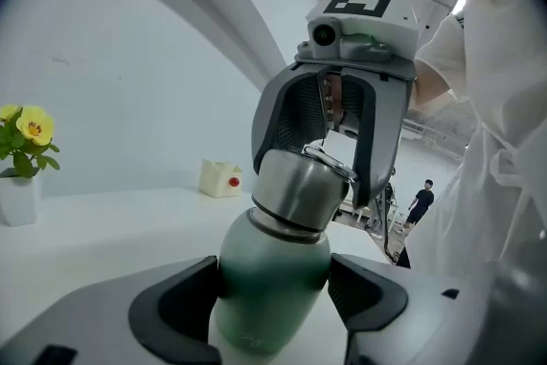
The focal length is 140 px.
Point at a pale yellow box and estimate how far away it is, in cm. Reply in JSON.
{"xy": [214, 176], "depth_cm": 45.5}
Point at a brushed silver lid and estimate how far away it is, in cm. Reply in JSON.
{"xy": [297, 189], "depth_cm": 7.9}
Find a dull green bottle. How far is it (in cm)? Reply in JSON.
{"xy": [268, 303], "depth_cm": 7.9}
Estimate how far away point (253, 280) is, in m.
0.08
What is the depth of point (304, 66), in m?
0.11
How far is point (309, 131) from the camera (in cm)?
15.2
